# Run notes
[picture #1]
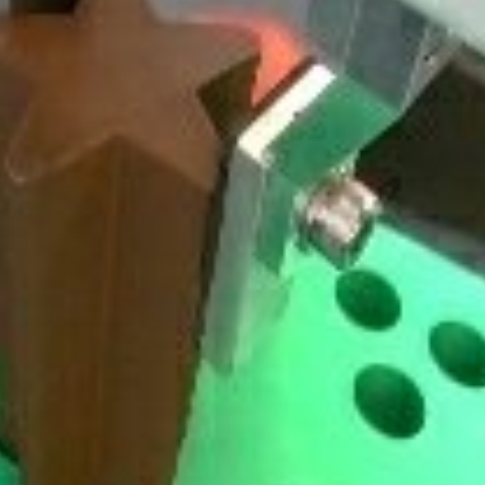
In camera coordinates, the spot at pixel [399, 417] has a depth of 243 mm.
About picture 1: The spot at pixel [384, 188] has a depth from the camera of 362 mm.
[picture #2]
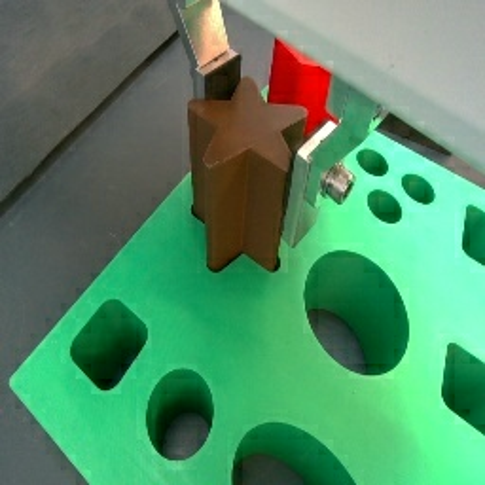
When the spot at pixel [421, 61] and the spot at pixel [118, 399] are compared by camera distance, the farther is the spot at pixel [118, 399].
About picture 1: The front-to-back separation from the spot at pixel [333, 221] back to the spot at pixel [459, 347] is 152 mm.
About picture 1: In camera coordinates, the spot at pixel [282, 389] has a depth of 224 mm.
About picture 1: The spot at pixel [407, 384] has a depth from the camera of 238 mm.
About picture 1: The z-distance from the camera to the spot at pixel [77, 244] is 124 mm.
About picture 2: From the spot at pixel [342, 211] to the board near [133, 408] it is 134 mm.
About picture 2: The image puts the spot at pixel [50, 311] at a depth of 188 mm.
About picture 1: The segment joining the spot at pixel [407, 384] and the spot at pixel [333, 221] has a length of 140 mm.
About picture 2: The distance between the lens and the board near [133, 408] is 117 mm.
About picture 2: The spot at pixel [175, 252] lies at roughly 151 mm from the camera.
